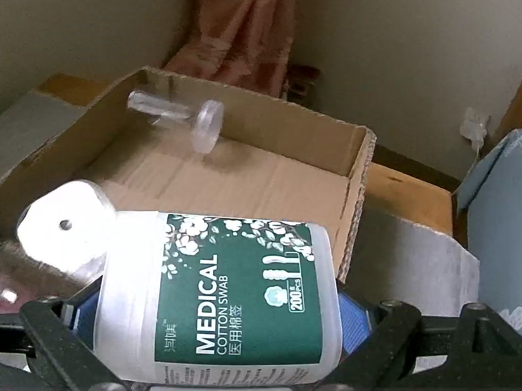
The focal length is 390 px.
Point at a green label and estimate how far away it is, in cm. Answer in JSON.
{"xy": [240, 293], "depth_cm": 11.3}
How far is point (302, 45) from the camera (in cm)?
113.2
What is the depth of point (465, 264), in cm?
33.8
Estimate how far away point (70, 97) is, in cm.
46.6
